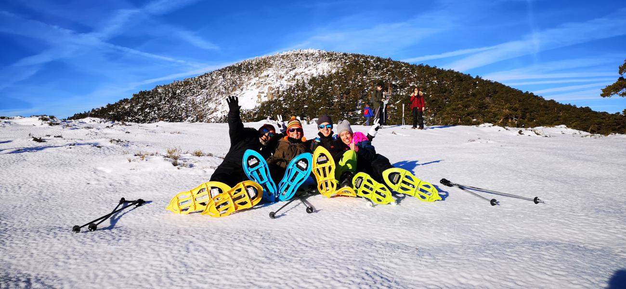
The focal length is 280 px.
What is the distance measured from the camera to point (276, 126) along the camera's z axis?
13219 mm

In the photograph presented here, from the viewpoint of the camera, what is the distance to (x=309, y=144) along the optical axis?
467 centimetres

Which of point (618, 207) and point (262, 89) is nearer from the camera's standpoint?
point (618, 207)

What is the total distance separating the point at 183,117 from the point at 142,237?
216ft

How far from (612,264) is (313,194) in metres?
2.93

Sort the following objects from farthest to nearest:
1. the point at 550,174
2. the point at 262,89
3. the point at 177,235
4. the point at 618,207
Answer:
the point at 262,89
the point at 550,174
the point at 618,207
the point at 177,235

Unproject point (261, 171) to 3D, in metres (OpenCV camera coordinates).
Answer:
(-0.64, 0.34, 3.50)

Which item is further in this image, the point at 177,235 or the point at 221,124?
the point at 221,124

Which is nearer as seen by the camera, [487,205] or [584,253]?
[584,253]

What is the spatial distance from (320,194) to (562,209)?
2.78 m

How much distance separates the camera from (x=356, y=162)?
12.9ft

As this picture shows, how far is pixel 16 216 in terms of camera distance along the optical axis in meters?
3.06

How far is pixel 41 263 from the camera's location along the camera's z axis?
1.99m

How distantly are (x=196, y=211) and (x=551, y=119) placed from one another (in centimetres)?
3572

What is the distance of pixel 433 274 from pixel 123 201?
3.52 metres

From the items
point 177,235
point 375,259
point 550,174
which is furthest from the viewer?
point 550,174

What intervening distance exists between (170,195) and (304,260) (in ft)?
9.28

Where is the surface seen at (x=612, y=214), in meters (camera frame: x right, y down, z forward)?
(3.00, 0.70, 2.82)

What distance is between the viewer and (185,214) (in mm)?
3217

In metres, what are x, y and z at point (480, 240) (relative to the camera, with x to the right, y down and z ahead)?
(1.35, 0.78, 2.28)

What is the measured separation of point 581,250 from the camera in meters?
2.01

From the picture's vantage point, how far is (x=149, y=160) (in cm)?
567

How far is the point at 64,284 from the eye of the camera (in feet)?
5.66
